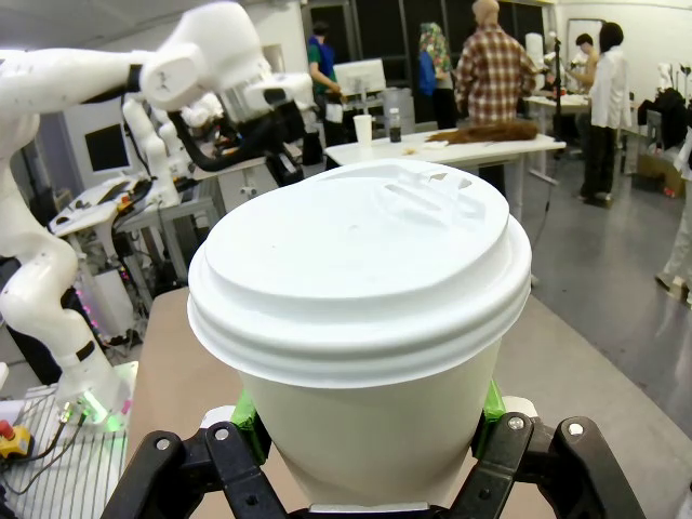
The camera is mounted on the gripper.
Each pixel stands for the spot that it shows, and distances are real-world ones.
The straight-line distance between the spot at pixel (411, 76) and the spot at pixel (310, 38) is 2.73 metres.
The estimated distance from the spot at pixel (318, 141) to the spot at pixel (655, 413) is 4.88 metres.
The spot at pixel (411, 76) lies at roughly 6.00 metres from the camera.
